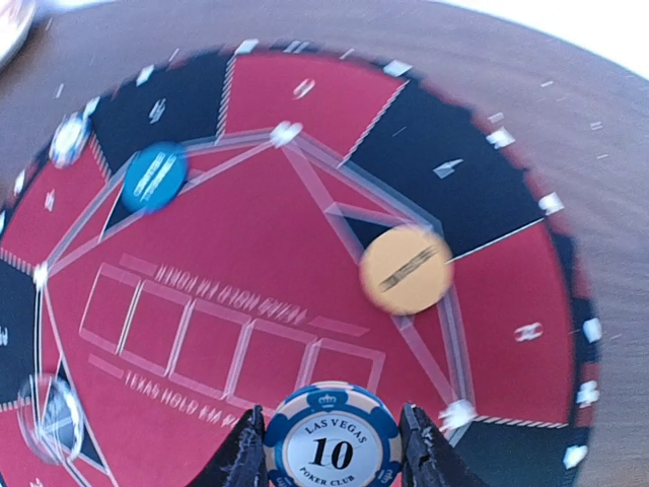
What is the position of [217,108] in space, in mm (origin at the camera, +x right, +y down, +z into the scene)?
(-83, -99, 234)

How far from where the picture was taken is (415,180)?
0.211 m

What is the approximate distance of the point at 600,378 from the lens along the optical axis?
0.167 m

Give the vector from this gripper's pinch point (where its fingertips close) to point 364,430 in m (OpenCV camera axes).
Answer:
(0.008, -0.002, -0.007)

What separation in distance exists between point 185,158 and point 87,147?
0.330ft

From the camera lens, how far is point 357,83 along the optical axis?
0.786 feet

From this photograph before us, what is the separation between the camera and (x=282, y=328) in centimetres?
18.2

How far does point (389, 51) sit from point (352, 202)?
150mm

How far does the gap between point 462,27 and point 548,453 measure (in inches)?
14.04

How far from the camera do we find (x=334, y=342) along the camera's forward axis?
0.179 meters

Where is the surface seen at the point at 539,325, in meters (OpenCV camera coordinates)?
(0.128, 0.051, 0.179)

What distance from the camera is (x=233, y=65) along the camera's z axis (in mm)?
250

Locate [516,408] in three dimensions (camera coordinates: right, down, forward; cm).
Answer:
(10.9, 9.7, 16.3)

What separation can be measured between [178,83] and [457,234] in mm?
242

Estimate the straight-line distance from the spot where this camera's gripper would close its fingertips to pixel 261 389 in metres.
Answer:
0.091

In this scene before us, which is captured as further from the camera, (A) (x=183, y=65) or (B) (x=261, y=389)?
(A) (x=183, y=65)

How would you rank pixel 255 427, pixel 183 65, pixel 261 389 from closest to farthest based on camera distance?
pixel 255 427, pixel 261 389, pixel 183 65

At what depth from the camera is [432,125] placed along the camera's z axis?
0.226 m

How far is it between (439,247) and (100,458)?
0.816 feet

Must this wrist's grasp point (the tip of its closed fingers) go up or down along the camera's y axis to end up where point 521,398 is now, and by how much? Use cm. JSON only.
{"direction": "down", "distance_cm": 3.7}

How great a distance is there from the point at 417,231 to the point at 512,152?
102 mm

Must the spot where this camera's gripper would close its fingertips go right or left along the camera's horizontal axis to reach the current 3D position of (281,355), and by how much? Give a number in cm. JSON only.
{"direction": "left", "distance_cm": 2.7}

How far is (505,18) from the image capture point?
0.939ft

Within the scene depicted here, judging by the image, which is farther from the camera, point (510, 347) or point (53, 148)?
point (53, 148)

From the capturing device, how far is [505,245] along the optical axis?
0.196 metres

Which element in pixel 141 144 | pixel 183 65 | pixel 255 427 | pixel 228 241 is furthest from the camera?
pixel 183 65
